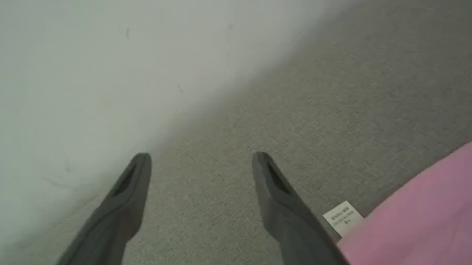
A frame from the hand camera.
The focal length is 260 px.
the label at column 344, row 218 width estimate	2.6 cm.
camera-to-label at column 344, row 218 distance	22.8 cm.
viewer distance to the grey cushion at column 421, row 70	30.4 cm.
